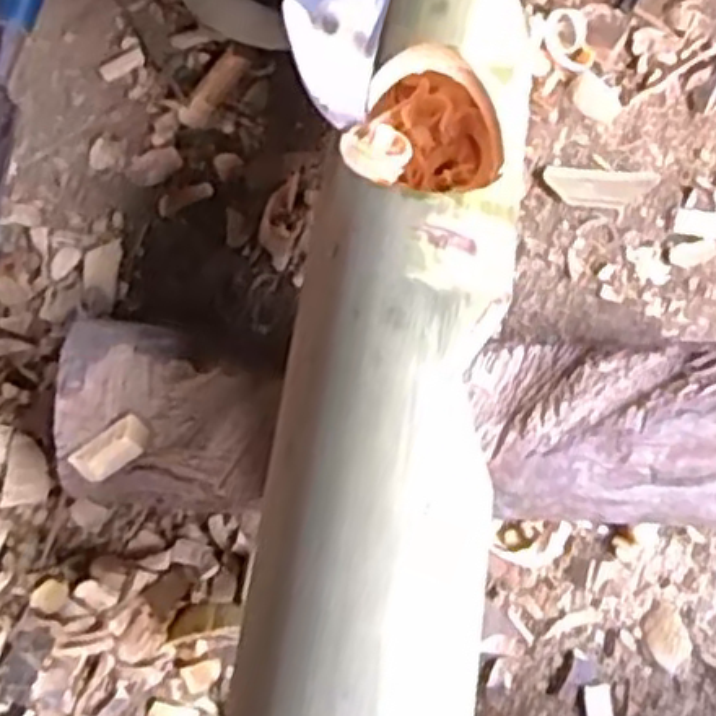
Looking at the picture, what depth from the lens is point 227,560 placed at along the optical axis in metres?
0.439

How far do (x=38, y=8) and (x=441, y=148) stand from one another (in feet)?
0.726

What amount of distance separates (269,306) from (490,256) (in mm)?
147

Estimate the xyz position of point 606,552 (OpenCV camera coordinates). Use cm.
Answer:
(10.6, 8.1, 42.8)

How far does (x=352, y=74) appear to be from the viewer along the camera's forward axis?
1.165ft

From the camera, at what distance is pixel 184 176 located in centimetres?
47.5

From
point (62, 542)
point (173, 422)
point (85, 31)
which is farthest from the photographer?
point (85, 31)

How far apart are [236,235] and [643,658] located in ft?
0.836

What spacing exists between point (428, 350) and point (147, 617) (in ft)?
0.617

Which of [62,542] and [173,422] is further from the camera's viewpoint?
[62,542]

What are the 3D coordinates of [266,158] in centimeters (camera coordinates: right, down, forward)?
(-4.2, -9.4, 47.4)

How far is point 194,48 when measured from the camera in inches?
19.42

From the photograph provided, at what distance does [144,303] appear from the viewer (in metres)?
0.468

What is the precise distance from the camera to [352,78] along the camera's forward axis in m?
0.357

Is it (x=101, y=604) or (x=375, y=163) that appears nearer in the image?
(x=375, y=163)

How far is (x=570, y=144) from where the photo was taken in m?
0.472

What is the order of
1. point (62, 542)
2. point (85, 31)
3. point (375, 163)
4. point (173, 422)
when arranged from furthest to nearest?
point (85, 31), point (62, 542), point (173, 422), point (375, 163)

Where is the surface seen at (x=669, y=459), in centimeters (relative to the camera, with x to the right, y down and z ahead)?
(12.0, 3.9, 38.4)

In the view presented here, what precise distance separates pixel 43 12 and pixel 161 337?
0.196 meters

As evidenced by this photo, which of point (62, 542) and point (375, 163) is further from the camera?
point (62, 542)

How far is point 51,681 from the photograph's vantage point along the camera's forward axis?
43.8 centimetres

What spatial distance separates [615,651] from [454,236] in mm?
196

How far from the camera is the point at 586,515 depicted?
15.85 inches
